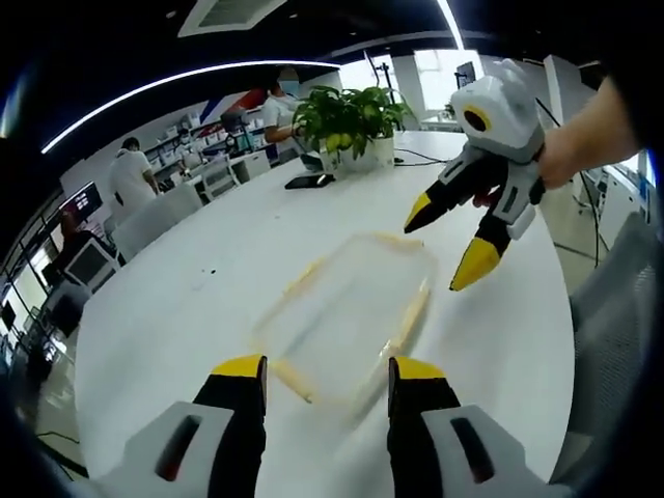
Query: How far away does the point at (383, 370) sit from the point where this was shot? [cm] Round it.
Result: 18 cm or so.
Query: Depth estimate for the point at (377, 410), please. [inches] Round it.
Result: Estimated at 6 in.
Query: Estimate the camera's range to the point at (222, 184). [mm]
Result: Somewhere near 2758 mm.
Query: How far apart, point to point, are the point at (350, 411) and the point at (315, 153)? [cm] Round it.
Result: 82 cm
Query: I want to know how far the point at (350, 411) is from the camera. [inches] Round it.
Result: I'd say 6 in.
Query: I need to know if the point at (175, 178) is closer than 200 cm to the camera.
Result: no
